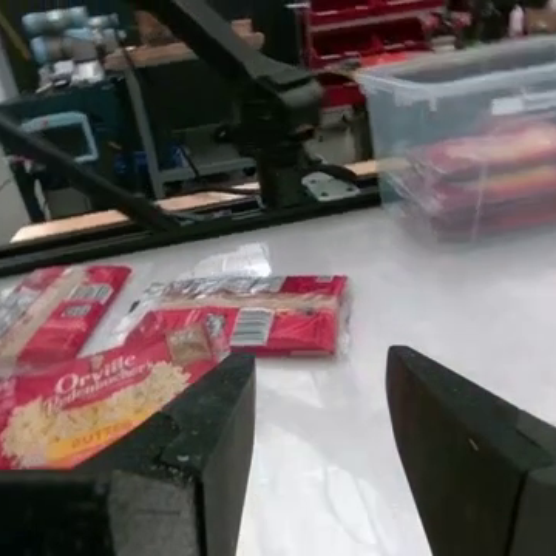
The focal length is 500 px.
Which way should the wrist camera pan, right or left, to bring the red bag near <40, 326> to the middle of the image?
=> Left.
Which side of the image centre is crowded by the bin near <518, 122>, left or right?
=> Right.
